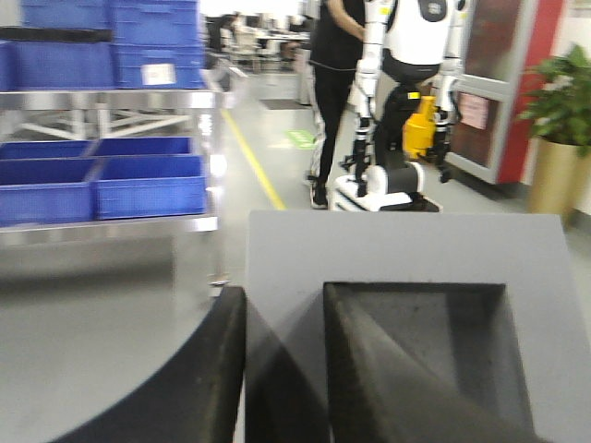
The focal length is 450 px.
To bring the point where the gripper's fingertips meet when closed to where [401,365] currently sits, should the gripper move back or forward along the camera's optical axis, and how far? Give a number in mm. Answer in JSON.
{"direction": "back", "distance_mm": 39}

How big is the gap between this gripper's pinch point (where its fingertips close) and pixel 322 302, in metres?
0.010

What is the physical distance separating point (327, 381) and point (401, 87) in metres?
2.170

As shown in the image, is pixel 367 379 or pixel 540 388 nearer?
pixel 367 379

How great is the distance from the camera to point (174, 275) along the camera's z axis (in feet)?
7.047

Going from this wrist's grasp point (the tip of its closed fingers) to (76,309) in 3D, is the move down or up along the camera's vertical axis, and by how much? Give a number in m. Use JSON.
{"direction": "down", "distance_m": 0.414}

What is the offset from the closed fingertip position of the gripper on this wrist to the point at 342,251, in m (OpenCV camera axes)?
(0.017, -0.015, 0.014)

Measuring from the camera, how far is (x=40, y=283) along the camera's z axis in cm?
205.7

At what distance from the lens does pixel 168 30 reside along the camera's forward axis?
1.693m

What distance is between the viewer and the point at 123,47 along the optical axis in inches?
66.02

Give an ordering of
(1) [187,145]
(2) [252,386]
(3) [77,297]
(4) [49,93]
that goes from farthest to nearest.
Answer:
(1) [187,145] → (3) [77,297] → (4) [49,93] → (2) [252,386]

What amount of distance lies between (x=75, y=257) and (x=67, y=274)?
167mm

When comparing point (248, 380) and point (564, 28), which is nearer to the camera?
point (248, 380)

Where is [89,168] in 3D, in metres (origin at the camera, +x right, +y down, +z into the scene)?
(-0.842, -0.141, 1.981)

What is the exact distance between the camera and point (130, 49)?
1686mm

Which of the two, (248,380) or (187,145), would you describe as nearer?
(248,380)

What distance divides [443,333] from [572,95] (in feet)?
9.552

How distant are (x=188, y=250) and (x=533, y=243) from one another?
2.327 metres

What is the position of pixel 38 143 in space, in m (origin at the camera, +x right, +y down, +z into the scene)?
(-1.142, -0.268, 2.140)

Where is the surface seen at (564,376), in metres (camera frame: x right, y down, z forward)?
(0.075, 0.047, 0.123)

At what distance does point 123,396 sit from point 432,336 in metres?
1.556

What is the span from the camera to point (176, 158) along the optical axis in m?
2.053

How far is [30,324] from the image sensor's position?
1790 millimetres

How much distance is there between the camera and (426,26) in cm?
192.0

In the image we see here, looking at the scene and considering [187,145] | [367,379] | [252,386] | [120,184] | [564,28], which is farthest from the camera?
[564,28]

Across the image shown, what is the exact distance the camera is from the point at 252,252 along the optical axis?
0.440ft

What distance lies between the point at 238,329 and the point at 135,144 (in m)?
2.306
